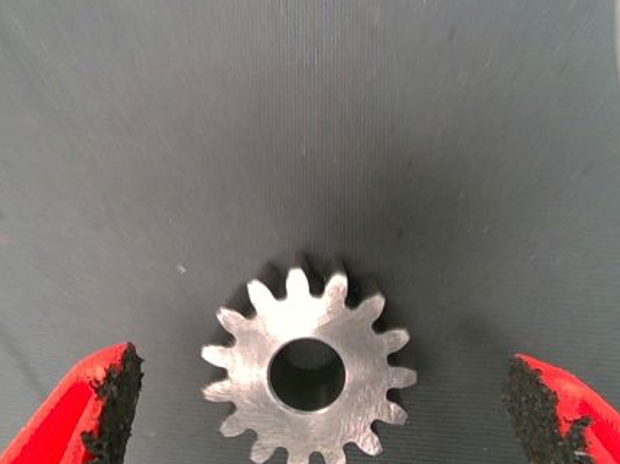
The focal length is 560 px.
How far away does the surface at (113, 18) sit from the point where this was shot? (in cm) 12.4 cm
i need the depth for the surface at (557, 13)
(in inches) 4.9 in
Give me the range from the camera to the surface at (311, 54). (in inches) 4.9 in
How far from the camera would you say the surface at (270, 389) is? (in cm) 10.8 cm
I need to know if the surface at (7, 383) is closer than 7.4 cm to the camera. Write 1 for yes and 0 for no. 0
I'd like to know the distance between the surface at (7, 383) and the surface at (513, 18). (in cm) 14.5 cm
